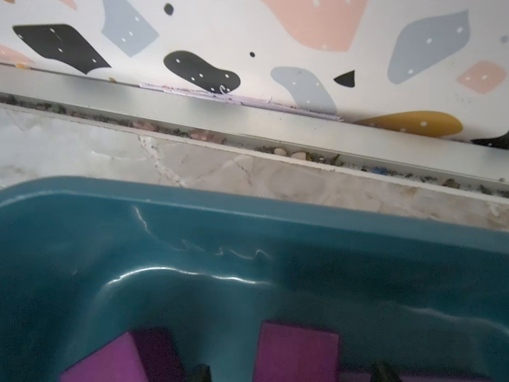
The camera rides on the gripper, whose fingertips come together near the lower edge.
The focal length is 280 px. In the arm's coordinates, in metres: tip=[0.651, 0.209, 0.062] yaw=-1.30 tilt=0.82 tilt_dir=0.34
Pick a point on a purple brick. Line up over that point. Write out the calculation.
Purple brick: pixel (293, 374)
Going straight down, the gripper lands at: (294, 377)
Gap right in the picture ≈ -0.001 m
Gap up in the picture ≈ 0.001 m
Picture right, in the arm's axes = (cos(yaw), sin(yaw)) = (cos(-1.30), sin(-1.30)) = (0.267, -0.964)
Picture up, in the arm's axes = (-sin(yaw), cos(yaw)) = (0.964, 0.267)
Move = gap right × picture right + gap up × picture up = -0.001 × (0.267, -0.964) + 0.001 × (0.964, 0.267) = (0.001, 0.001) m
Target = tip + move = (0.651, 0.209) + (0.001, 0.001) = (0.652, 0.210) m
Length of the move = √(0.001² + 0.001²) = 0.001 m
Lined up before the move (within 0.02 m)? 0.001 < 0.02, so yes
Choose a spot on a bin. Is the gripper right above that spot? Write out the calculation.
Bin: pixel (330, 231)
Going straight down, the gripper lands at: (294, 377)
Gap right in the picture ≈ 0.012 m
Gap up in the picture ≈ 0.039 m
Picture right, in the arm's axes = (cos(yaw), sin(yaw)) = (cos(-1.30), sin(-1.30)) = (0.267, -0.964)
Picture up, in the arm's axes = (-sin(yaw), cos(yaw)) = (0.964, 0.267)
Move = gap right × picture right + gap up × picture up = 0.012 × (0.267, -0.964) + 0.039 × (0.964, 0.267) = (0.041, -0.001) m
Target = tip + move = (0.651, 0.209) + (0.041, -0.001) = (0.692, 0.208) m
Length of the move = √(0.041² + (-0.001)²) = 0.041 m
Lined up (within 0.02 m)? 0.041 ≥ 0.02, so no
